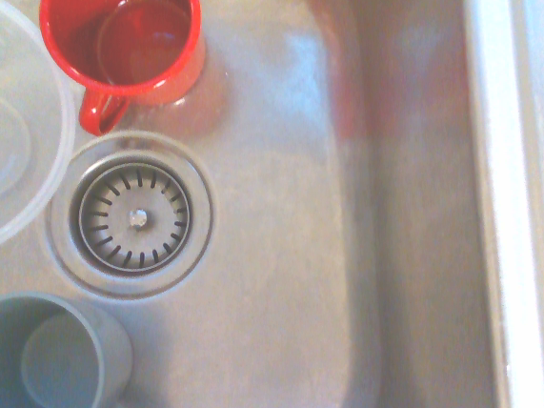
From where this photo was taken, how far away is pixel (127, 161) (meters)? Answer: 0.387
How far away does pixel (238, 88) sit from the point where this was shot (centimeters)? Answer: 39.1
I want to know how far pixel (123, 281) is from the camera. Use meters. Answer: 0.384
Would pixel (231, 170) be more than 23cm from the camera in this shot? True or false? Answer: True
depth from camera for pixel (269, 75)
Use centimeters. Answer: 39.1
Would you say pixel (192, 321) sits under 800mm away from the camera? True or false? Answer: True
